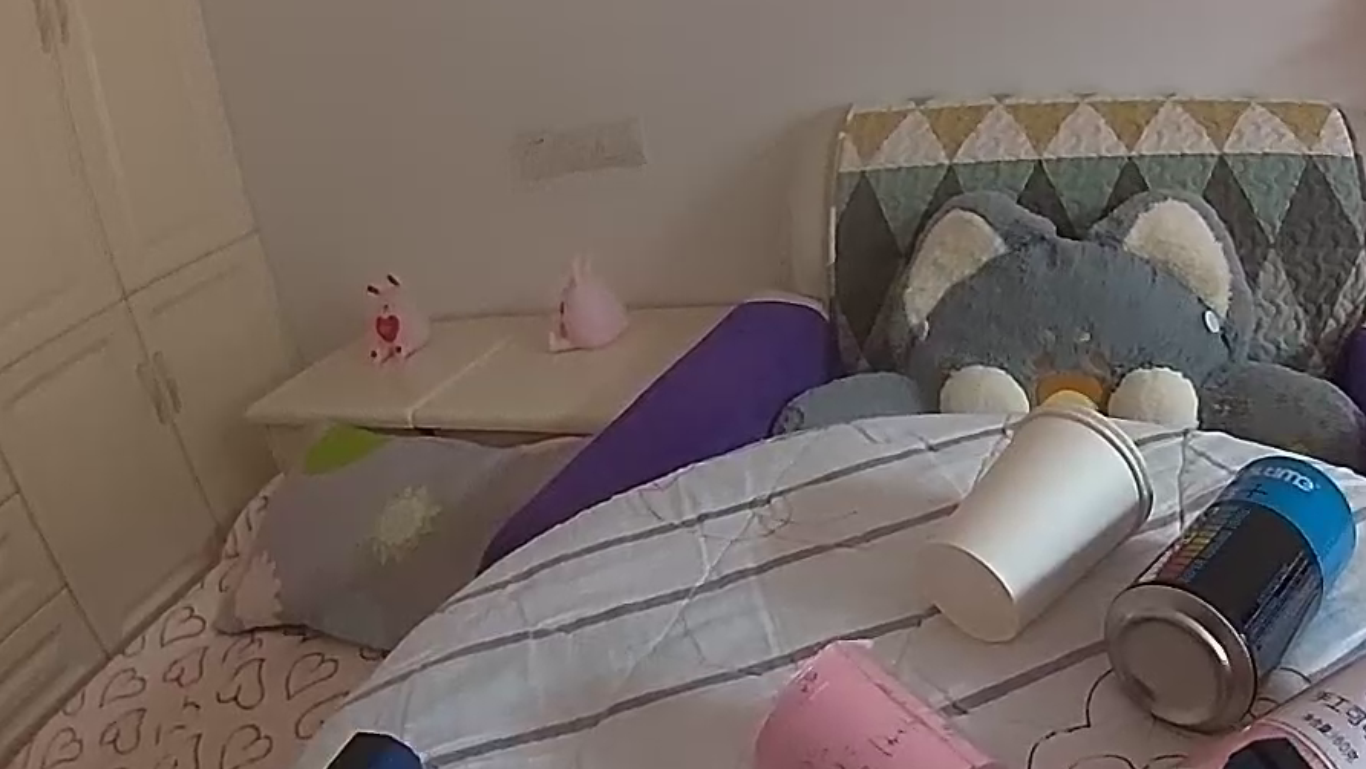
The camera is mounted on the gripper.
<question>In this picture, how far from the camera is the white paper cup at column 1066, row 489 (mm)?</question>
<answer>388 mm.</answer>
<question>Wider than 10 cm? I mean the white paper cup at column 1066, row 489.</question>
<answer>No.</answer>
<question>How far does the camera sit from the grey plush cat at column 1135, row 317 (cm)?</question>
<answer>93.9 cm.</answer>
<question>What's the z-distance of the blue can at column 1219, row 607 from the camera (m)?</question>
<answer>0.301 m.</answer>
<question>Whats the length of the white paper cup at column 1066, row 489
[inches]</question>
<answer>4.4 in.</answer>
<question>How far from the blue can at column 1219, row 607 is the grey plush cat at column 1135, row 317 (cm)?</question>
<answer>70.0 cm.</answer>
